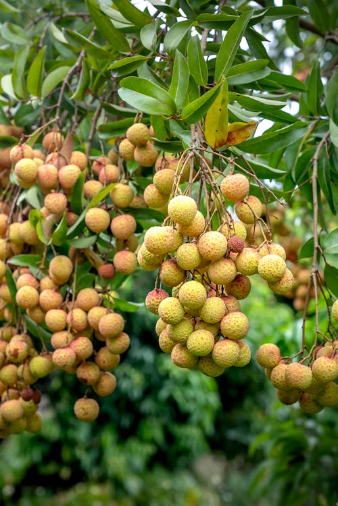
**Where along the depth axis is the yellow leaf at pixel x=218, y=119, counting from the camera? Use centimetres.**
89.2 centimetres

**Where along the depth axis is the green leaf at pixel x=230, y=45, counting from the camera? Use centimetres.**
92.9 centimetres

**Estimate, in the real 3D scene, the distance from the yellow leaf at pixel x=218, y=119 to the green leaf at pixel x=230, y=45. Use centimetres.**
9.1 centimetres

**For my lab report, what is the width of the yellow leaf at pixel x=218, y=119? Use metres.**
0.022 metres

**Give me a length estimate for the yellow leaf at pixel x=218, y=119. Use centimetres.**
7.0 centimetres

